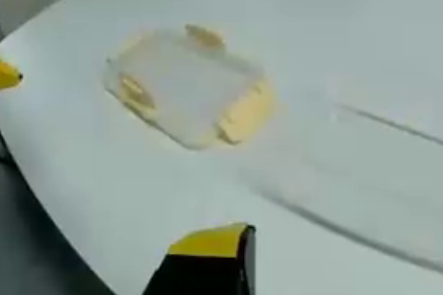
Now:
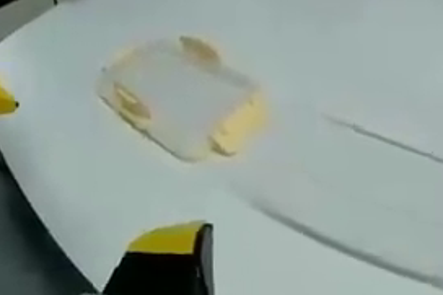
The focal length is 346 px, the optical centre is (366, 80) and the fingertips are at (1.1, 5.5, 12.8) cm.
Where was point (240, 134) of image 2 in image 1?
[246, 122]
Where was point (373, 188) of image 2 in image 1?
[383, 174]
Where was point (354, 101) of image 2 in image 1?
[362, 87]
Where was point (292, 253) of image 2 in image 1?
[301, 241]
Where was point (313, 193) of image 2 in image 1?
[321, 180]
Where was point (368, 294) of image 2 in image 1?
[378, 282]
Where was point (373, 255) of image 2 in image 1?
[384, 243]
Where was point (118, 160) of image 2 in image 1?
[124, 151]
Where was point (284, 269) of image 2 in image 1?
[293, 258]
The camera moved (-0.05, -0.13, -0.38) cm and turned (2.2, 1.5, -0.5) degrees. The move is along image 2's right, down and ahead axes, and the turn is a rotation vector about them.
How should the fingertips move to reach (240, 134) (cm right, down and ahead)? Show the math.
Same point in image 1: (246, 122)
Lens distortion: small
Without the rotation = (246, 122) rotated by (-2.2, -1.5, 0.5) degrees = (235, 135)
Shift in x = 235 - 240 = -5 px, too small to triangulate
Estimated depth ≈ 27.3 cm
Right of the camera ≈ -10.6 cm
Down from the camera ≈ 4.5 cm
Offset = (right, down, depth) - fingertips = (-10.6, 4.5, 27.3) - (1.1, 5.5, 12.8) = (-11.7, -1.0, 14.5) cm
Between the fingers? no
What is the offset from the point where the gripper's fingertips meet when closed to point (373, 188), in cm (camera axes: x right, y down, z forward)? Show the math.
Same point in image 1: (383, 174)
Lens distortion: small
Without the rotation = (383, 174) rotated by (-2.2, -1.5, 0.5) degrees = (373, 188)
Shift in x = 373 - 373 = 0 px, too small to triangulate
Estimated depth ≈ 25.5 cm
Right of the camera ≈ 0.5 cm
Down from the camera ≈ 8.2 cm
Offset = (right, down, depth) - fingertips = (0.5, 8.2, 25.5) - (1.1, 5.5, 12.8) = (-0.6, 2.7, 12.7) cm
Between the fingers? no
